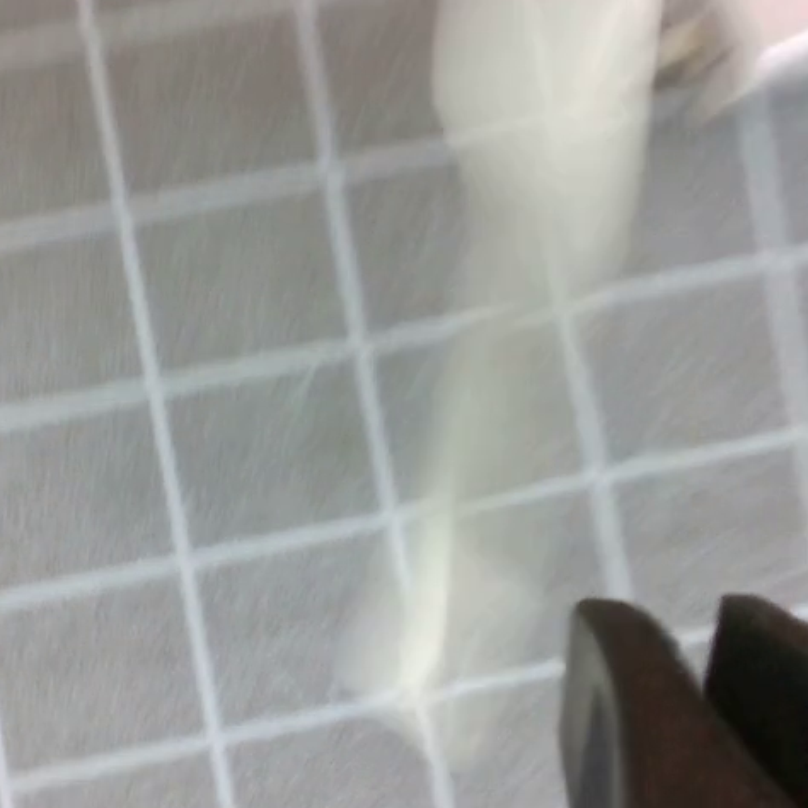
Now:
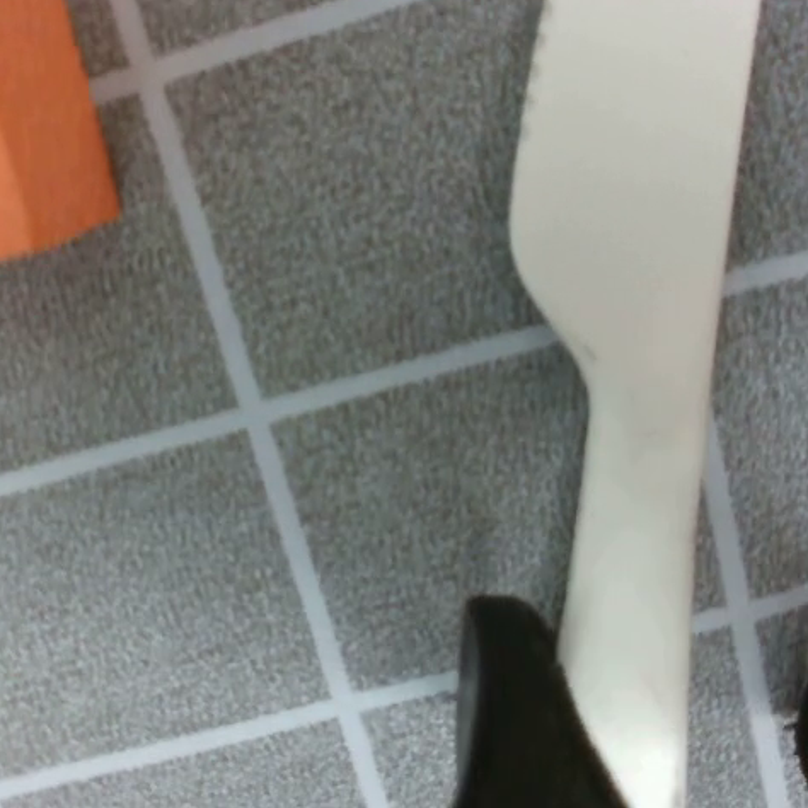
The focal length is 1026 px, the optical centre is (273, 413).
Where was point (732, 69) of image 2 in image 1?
out of view
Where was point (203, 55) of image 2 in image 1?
out of view
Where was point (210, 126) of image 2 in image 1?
out of view
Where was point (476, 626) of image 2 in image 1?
on the gripper
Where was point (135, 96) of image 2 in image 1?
out of view
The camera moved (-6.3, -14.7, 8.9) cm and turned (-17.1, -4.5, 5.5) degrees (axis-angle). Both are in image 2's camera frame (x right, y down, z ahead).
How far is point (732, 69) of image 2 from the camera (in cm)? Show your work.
In image 1: out of view, so can't triangulate
Estimated depth ≈ 11.6 cm
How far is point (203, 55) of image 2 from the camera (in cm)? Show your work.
In image 1: out of view, so can't triangulate
Estimated depth ≈ 13.0 cm
